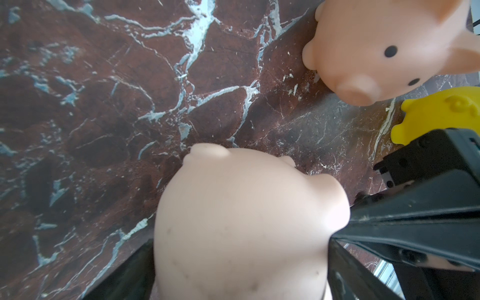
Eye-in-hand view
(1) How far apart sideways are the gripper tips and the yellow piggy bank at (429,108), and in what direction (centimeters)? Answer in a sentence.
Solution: The horizontal offset in the image from the tool tip to the yellow piggy bank at (429,108) is 26.4 cm to the right.
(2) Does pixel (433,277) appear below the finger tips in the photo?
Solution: Yes.
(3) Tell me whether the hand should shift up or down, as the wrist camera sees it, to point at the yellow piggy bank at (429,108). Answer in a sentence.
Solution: To aim directly at the yellow piggy bank at (429,108), the end effector must shift, in its own camera frame, up.
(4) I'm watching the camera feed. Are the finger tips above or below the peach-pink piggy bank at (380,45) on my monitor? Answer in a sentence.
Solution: In the picture, the finger tips are below the peach-pink piggy bank at (380,45).
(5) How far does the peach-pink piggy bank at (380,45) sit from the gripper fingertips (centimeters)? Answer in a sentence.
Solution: The peach-pink piggy bank at (380,45) sits 15.7 cm from the gripper's fingertips.
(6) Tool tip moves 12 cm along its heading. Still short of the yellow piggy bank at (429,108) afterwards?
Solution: Yes
